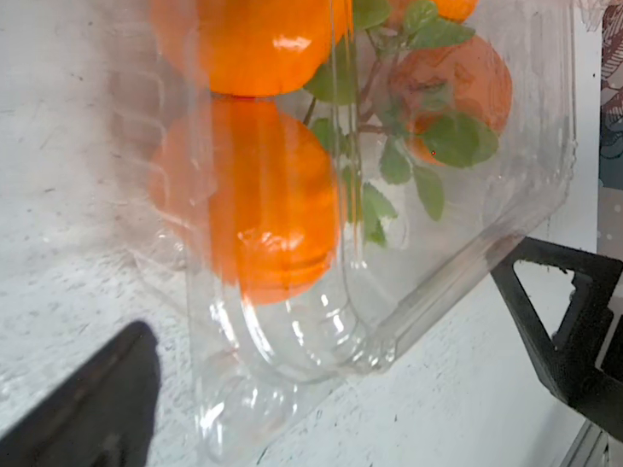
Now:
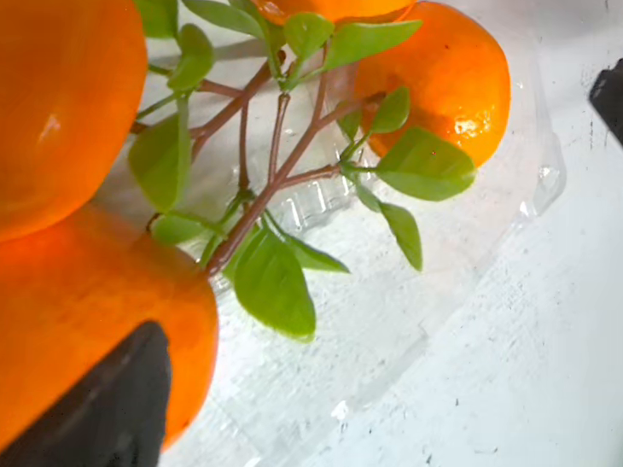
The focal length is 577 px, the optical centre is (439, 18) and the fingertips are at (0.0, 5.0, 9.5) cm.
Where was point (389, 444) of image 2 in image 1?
[346, 441]
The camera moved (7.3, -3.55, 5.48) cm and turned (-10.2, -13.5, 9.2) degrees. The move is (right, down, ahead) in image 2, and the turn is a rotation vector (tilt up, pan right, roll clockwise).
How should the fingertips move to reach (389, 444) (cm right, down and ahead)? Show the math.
Match in image 1: (346, 441)
Lens distortion: small
Corrected for the turn = (346, 441) rotated by (10.2, 13.5, -9.2) degrees = (539, 299)
Parallax in x = 539 − 389 = 150 px
Pixels from centre = 539 − 439 = 100 px
Depth = (focal length × move right − pixels from centre × move ahead) / parallax = (577 × 7.3 − 100 × 5.48) / 150 = (4212.1 − 548) / 150 = 3664.1 / 150 = 24.4 cm
Right of the camera ≈ -2.1 cm
Down from the camera ≈ 16.9 cm
Offset = (right, down, depth) − fingertips = (-2.1, 16.9, 24.4) − (0.0, 5.0, 9.5) = (-2.1, 11.9, 14.9) cm
Between the fingers? no
